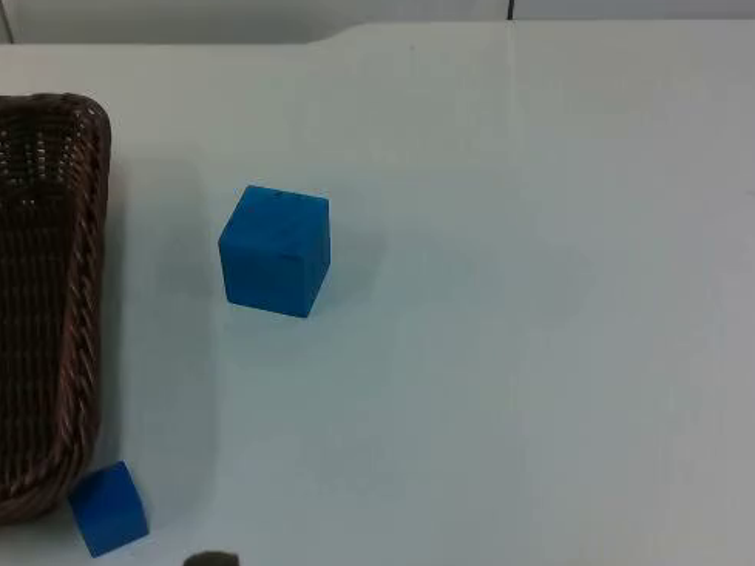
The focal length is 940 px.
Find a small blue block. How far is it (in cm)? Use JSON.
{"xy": [274, 244], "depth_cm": 49.8}
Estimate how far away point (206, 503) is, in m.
0.454
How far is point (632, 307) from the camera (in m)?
0.522
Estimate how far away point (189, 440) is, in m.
0.480
